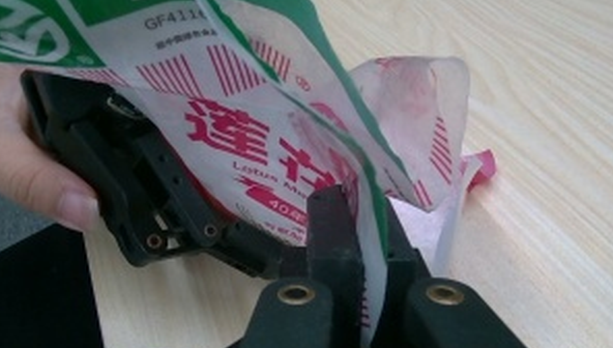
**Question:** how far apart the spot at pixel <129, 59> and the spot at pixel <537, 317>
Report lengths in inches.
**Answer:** That's roughly 7.1 inches.

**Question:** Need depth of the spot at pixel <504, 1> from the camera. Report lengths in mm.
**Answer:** It's 330 millimeters away.

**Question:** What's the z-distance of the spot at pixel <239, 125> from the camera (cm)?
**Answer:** 10.6 centimeters from the camera.

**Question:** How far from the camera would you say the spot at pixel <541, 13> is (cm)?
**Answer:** About 31.6 centimeters from the camera.

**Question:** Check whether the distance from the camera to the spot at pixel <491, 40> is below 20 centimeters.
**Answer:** no

